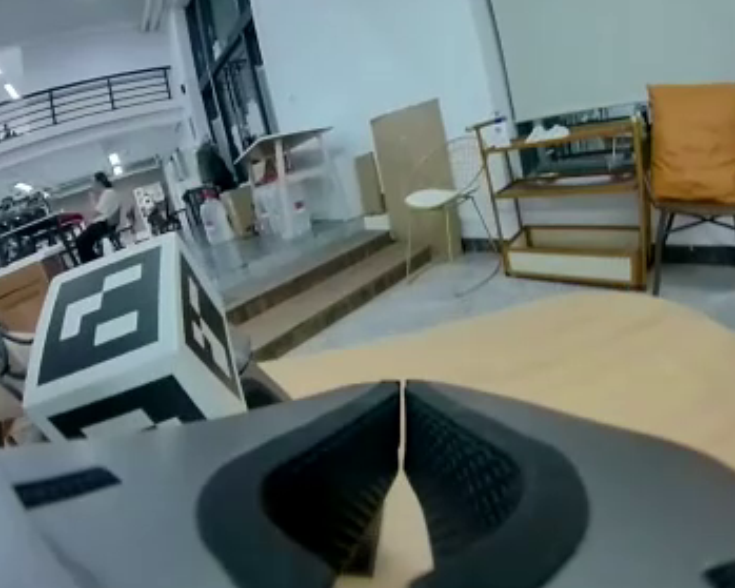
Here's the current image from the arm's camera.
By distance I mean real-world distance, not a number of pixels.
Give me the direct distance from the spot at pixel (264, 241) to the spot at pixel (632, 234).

2.53m

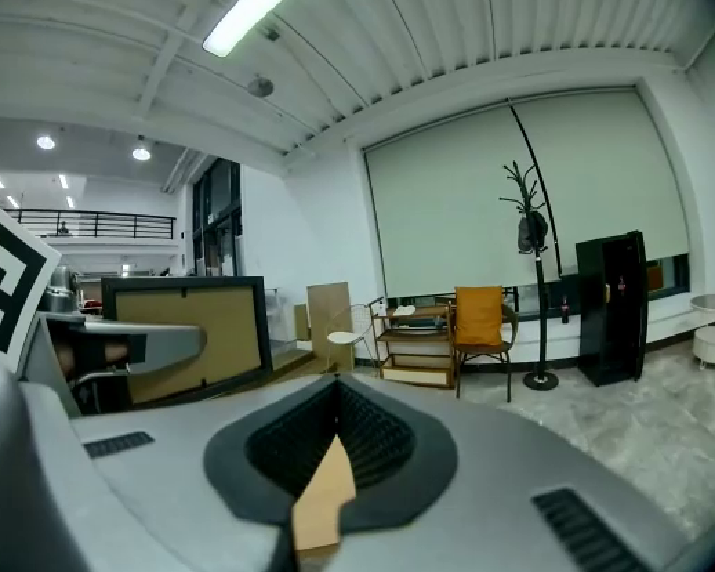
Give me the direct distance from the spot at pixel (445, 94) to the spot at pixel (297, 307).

3.08m

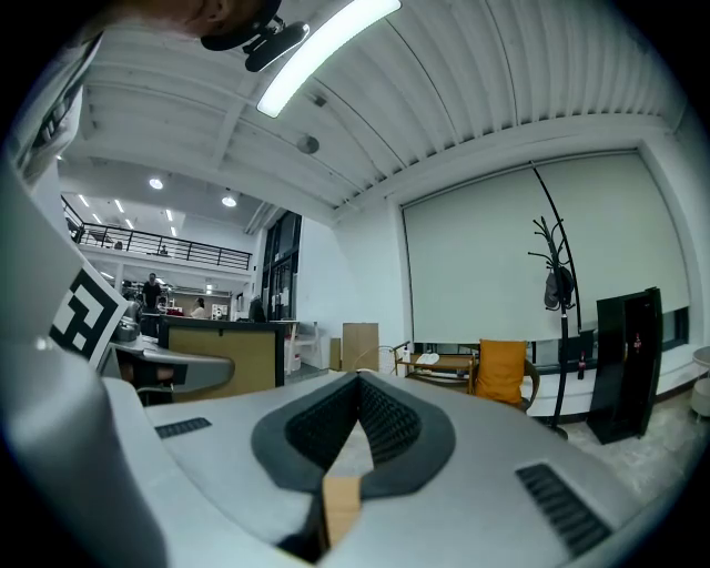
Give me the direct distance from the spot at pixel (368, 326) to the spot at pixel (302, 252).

2.42m

